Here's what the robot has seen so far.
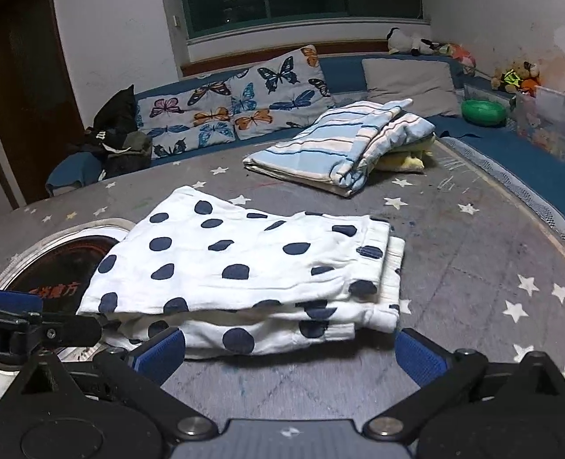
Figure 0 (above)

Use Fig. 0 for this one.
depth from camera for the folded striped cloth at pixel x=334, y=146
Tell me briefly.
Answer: Roughly 41 cm.
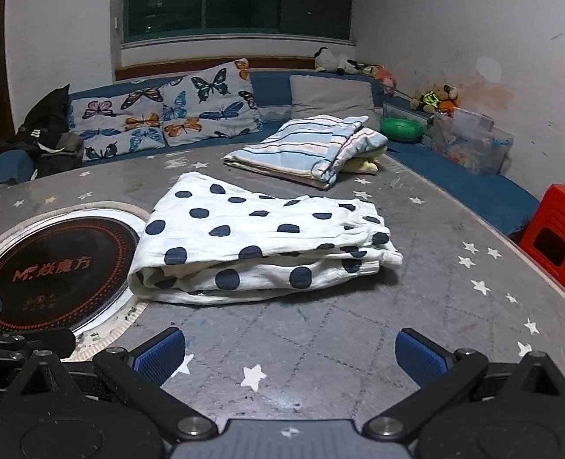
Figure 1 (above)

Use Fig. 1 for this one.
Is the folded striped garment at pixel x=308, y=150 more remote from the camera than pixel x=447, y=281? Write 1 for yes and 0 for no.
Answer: 1
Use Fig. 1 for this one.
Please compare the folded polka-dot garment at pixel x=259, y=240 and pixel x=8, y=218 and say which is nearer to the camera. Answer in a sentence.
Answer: The folded polka-dot garment at pixel x=259, y=240 is closer.
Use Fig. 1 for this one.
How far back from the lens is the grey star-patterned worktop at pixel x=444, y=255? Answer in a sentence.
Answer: It's about 36 cm away.
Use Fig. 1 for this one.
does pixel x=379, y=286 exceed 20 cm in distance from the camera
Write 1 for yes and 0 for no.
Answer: 1
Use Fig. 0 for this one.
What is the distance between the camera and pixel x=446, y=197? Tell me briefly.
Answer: Approximately 36 cm.
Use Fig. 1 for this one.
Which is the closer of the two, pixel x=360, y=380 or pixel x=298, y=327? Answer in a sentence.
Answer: It's pixel x=360, y=380.
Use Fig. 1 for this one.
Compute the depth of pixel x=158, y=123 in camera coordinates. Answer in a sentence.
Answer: That's 171 cm.
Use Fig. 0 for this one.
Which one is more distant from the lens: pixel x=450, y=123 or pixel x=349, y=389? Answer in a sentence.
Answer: It would be pixel x=450, y=123.
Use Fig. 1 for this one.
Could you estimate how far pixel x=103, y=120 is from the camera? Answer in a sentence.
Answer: It's roughly 161 cm from the lens.
